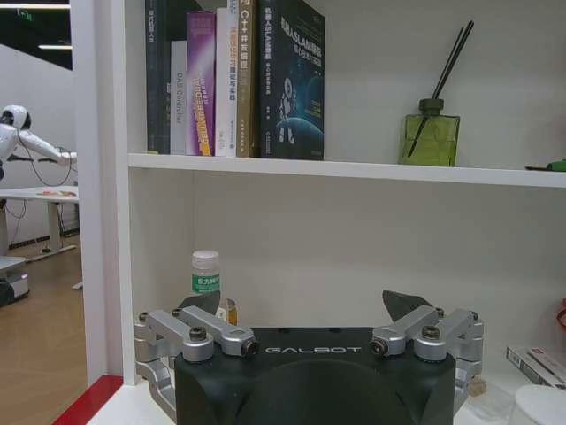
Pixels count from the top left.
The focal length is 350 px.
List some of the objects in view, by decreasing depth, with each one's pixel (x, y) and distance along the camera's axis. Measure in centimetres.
white table: [52, 197], 258.4 cm
red object: [94, 398], 68.1 cm
green glass diffuser bottle: [430, 137], 58.6 cm
white box: [539, 372], 54.6 cm
dark blue book: [292, 61], 51.2 cm
white book: [179, 56], 49.3 cm
purple book: [201, 65], 48.2 cm
dark blue book: [157, 47], 47.7 cm
brown book: [248, 122], 46.3 cm
white table: [130, 405], 46.1 cm
white book: [226, 18], 46.1 cm

